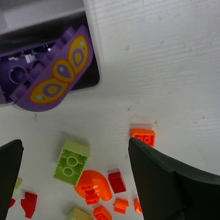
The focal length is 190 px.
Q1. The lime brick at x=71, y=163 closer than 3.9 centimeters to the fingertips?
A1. nope

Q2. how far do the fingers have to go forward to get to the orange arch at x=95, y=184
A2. 10 millimeters

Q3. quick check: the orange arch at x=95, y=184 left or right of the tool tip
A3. right

